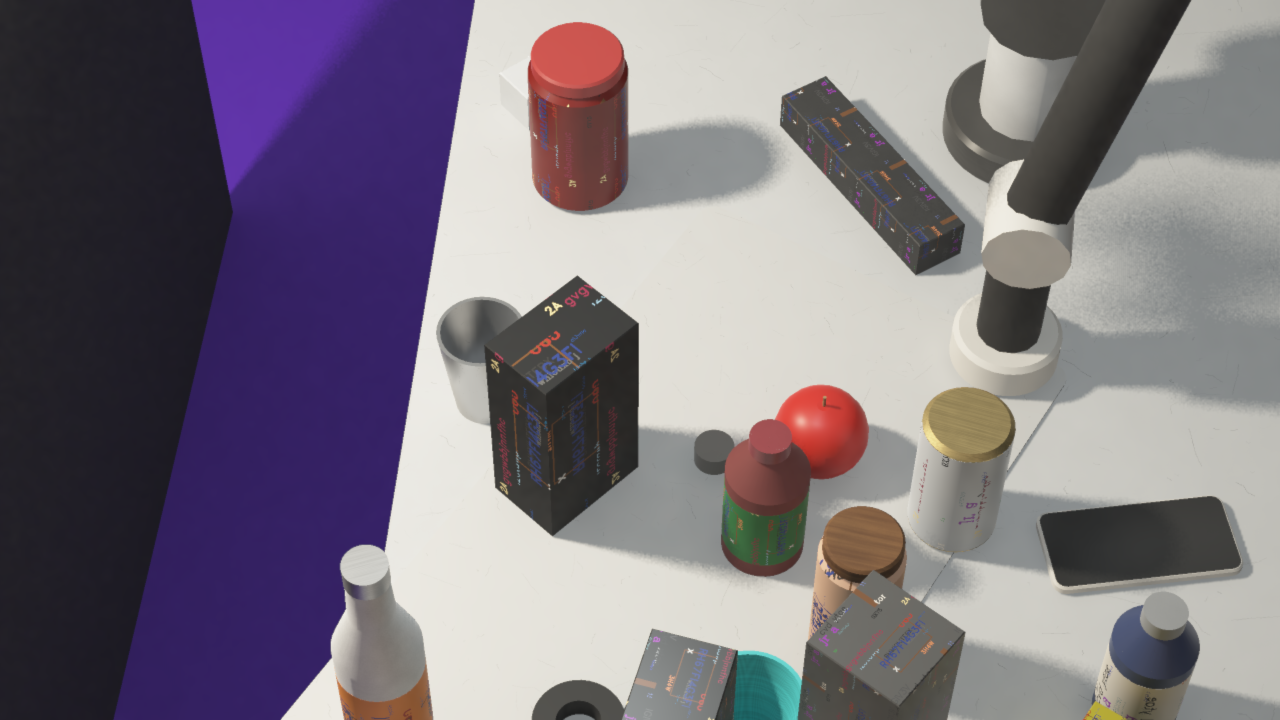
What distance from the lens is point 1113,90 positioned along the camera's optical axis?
1.595 meters

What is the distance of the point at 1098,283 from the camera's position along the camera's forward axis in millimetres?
1921

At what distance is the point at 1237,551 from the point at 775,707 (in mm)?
377

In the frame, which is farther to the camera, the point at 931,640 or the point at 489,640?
the point at 489,640

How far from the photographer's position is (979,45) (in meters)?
2.088

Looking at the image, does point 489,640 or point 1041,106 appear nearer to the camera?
point 489,640

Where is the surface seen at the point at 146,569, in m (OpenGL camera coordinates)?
(-0.521, -0.221, -2.515)

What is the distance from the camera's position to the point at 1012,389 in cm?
183.5

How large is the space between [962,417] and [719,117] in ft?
1.505

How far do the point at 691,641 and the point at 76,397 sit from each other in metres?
1.004

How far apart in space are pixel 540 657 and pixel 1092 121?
1.768ft

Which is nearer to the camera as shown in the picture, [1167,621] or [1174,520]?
[1167,621]

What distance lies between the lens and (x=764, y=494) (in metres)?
1.669

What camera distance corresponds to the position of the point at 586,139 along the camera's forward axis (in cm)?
189.2

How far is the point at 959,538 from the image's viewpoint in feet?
5.702

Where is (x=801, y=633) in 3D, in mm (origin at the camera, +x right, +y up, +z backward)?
(116, -197, -1714)

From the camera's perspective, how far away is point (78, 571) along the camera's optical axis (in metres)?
2.251
